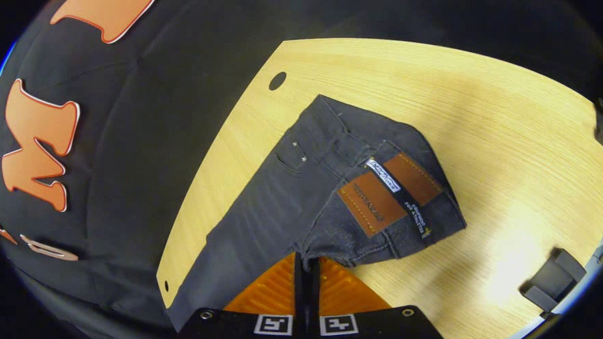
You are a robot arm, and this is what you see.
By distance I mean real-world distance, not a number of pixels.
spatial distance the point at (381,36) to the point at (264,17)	331 mm
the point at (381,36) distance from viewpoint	490 mm
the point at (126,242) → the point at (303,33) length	969 mm
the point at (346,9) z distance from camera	428 mm
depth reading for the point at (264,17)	440 mm
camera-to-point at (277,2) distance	412 mm
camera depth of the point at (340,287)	94 mm
